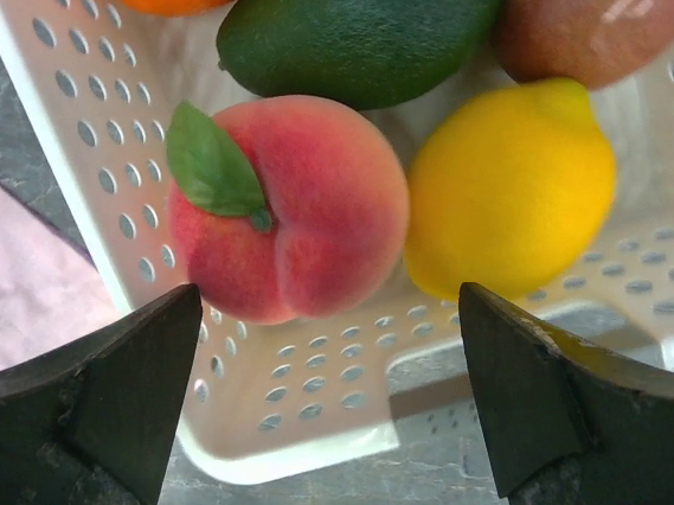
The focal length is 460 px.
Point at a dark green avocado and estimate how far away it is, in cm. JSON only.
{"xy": [363, 21], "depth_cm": 13.5}
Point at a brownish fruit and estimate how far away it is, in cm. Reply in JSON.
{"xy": [599, 11], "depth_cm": 13.5}
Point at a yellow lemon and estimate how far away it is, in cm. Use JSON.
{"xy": [511, 193], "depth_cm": 14.2}
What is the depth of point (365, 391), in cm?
15.0
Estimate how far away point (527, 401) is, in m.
0.10
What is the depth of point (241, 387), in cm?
17.2
